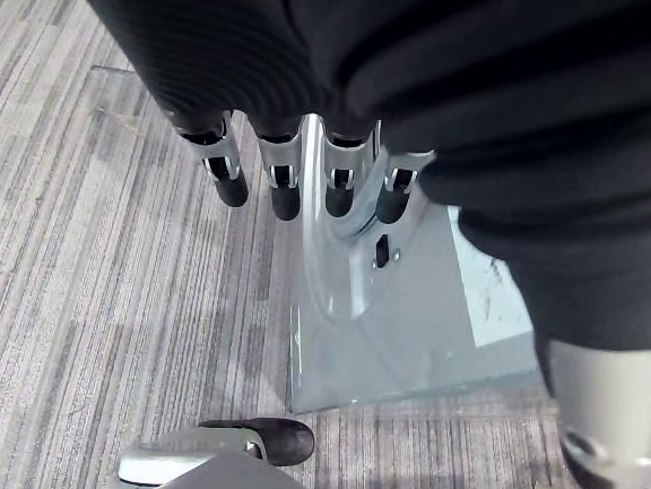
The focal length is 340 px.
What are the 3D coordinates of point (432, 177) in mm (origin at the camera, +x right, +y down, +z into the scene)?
(25, -16, 80)

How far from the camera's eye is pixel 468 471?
523 millimetres

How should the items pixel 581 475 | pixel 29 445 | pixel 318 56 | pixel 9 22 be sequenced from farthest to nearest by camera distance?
pixel 9 22
pixel 29 445
pixel 581 475
pixel 318 56

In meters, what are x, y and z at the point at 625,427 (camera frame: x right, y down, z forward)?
(0.070, 0.042, 0.073)

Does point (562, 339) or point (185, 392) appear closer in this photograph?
point (562, 339)

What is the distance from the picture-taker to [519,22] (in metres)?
0.053

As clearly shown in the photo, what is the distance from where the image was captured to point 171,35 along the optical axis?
7.2 centimetres

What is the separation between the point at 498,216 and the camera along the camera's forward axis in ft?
0.257

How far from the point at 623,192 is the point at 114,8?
0.097 metres

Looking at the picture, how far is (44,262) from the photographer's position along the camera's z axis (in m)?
0.607

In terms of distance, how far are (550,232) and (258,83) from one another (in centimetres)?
7.3

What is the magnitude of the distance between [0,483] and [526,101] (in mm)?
721

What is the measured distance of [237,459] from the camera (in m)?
0.184

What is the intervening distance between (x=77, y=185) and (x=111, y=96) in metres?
0.217

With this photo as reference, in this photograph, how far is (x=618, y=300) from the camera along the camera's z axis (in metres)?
0.066

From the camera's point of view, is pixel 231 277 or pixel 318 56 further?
pixel 231 277

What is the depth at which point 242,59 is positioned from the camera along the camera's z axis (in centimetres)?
7.5

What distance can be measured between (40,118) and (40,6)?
345mm

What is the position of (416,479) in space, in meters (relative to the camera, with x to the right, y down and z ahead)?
(0.143, 0.369, 0.513)

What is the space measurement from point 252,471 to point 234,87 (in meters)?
0.171

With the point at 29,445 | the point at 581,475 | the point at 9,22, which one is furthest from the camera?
the point at 9,22

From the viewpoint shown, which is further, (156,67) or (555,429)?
(555,429)

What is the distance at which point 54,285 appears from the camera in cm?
59.2
